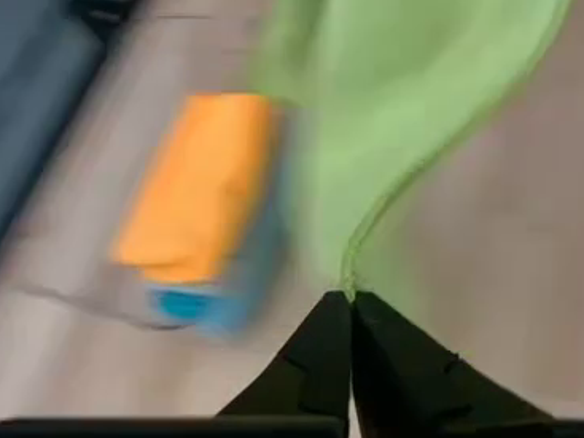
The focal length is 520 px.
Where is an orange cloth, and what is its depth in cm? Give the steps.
Pixel: (182, 231)
Edge pixels: (159, 281), (247, 95)
Span in the image = √((247 - 159)² + (281 - 95)²) = 206 px
Physical span ≈ 16.1 cm
Distance = focal length · physical span / span in the image = 520 · 16.1 / 206 = 40.6 cm
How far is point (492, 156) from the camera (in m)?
0.445
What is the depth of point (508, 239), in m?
0.402
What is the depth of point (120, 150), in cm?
54.3
